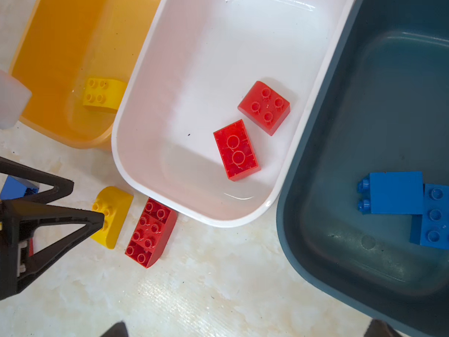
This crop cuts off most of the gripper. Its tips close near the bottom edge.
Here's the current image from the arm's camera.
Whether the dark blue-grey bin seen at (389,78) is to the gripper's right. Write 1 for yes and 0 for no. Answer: 1
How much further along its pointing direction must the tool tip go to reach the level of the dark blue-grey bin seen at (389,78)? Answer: Moving straight along its axis, the tool tip reaches the level of the dark blue-grey bin seen at (389,78) after 19.7 centimetres.
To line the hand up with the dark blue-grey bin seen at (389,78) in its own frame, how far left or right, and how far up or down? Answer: To line the gripper up with the dark blue-grey bin seen at (389,78) in its own frame, it should move 13.8 centimetres right and 7.3 centimetres up.
